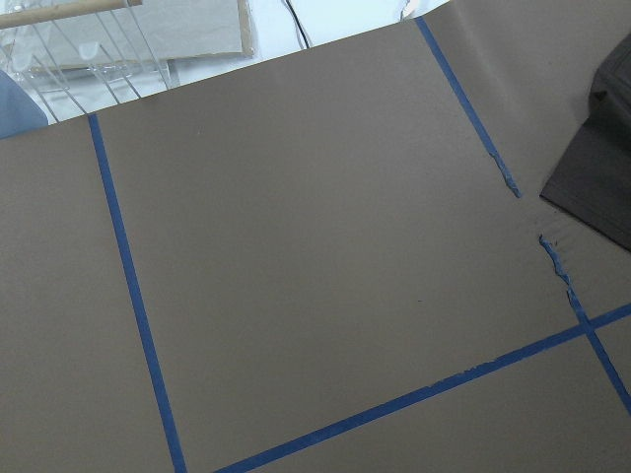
the spot at (133,298) depth from viewpoint	45.0 cm
estimated depth of the spot at (236,217)	47.7 cm
the spot at (414,219) depth value	47.8 cm
measured depth of the spot at (231,174)	49.2 cm
